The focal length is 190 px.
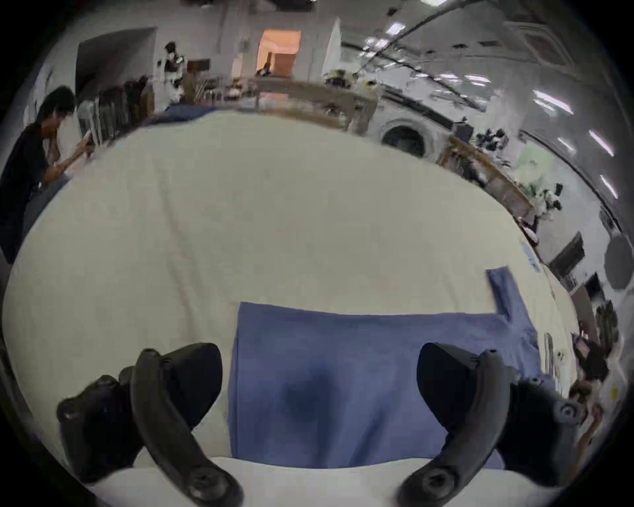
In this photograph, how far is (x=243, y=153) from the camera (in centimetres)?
35.5

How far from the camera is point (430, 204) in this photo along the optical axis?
1.327 feet

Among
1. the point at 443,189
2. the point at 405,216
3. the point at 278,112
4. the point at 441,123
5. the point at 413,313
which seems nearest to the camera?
the point at 413,313

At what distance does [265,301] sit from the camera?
179 mm

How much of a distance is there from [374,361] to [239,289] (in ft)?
0.509

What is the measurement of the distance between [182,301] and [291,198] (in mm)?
211

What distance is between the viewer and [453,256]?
11.83 inches

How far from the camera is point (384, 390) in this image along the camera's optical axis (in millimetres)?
146

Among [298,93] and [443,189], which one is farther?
[298,93]

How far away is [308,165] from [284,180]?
3.64 inches

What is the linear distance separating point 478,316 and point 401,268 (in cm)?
16.7

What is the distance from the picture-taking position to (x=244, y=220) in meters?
0.237

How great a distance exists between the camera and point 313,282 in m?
0.206

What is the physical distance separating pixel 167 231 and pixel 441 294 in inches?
15.58

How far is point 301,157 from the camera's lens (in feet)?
1.286

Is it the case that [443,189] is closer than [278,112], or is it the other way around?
[443,189]

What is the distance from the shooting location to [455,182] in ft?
2.049

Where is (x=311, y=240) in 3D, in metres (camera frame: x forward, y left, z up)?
(0.242, 0.007, 0.017)

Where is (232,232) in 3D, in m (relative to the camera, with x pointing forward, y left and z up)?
(0.221, 0.106, 0.028)

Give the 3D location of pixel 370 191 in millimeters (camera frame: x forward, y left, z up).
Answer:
(363, -110, 128)

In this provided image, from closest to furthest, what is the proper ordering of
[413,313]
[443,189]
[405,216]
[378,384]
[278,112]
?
[378,384], [413,313], [405,216], [443,189], [278,112]

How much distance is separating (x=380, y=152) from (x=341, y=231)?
0.481 meters
